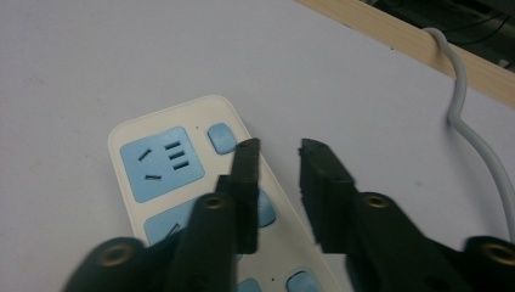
Operator: Does the power strip have to shift right or left so it's in the horizontal middle of the photo?
Robot: Right
Operator: Is the small blue switch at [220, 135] less than 2.2 cm wide from edge to edge?
Robot: Yes
